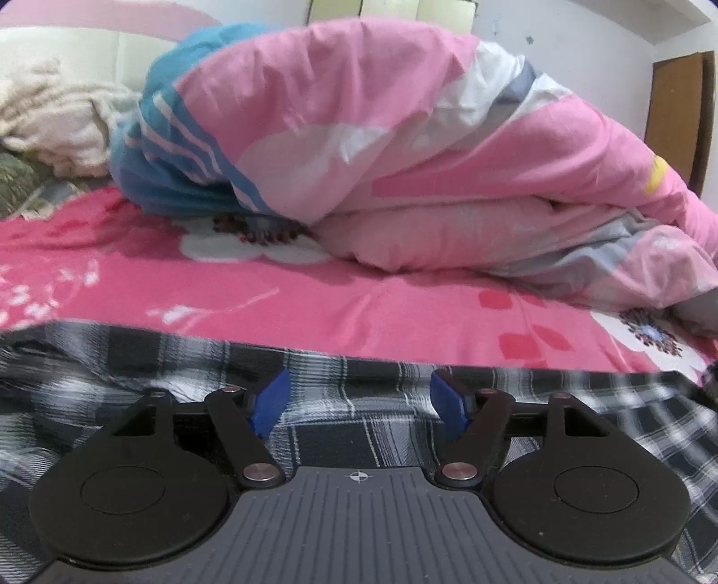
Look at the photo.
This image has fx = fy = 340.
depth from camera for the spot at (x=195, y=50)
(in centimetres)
Its depth is about 40.3 cm.

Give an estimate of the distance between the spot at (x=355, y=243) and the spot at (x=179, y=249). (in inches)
Best guess: 7.8 in.

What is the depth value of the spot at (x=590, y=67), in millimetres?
Looks like 1569 mm.

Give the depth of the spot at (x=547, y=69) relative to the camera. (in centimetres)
It's roughly 170.9 cm from the lens.

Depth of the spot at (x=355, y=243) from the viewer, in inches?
The camera is 14.2 in from the spot at (x=355, y=243).

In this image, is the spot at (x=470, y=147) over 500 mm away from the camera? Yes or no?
no

